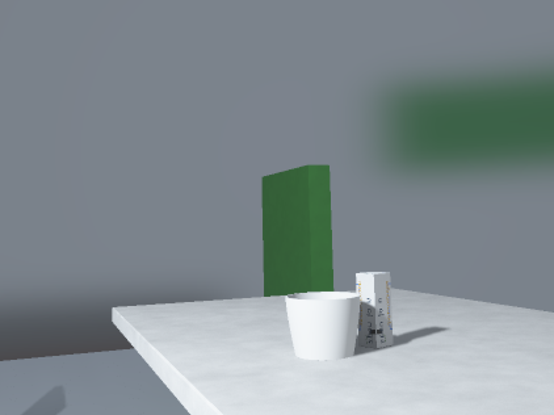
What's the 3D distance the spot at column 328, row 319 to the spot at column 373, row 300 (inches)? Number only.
3.6

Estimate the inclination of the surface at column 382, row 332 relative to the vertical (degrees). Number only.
0

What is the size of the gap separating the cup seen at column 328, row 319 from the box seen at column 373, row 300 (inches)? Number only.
0.7

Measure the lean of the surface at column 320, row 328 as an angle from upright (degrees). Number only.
9

